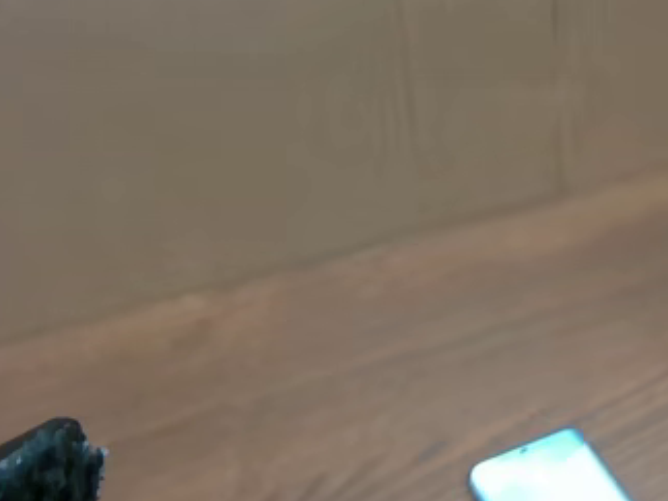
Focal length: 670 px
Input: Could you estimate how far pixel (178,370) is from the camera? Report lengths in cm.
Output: 56.5 centimetres
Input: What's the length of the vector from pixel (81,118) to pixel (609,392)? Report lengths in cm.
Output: 45.9 centimetres
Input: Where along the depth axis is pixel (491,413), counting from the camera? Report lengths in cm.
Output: 45.2 centimetres
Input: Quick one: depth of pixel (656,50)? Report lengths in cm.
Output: 61.3 centimetres
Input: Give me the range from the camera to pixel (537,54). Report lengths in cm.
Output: 59.8 centimetres
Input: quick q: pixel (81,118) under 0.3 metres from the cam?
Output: No
